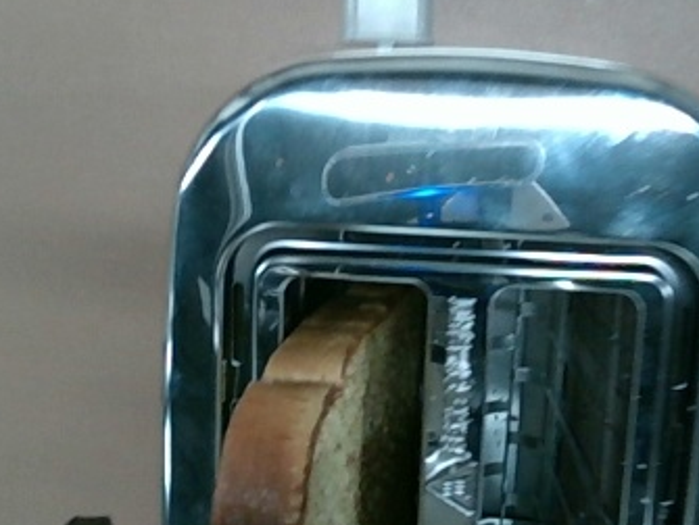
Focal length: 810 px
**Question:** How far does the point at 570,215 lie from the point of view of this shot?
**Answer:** about 190 mm

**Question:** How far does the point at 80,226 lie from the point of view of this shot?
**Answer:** about 394 mm

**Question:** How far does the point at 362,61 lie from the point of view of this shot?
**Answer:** about 197 mm

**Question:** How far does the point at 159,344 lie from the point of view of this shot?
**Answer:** about 401 mm

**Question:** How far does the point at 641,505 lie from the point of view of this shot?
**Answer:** about 205 mm

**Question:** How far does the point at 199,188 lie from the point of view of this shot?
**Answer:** about 201 mm

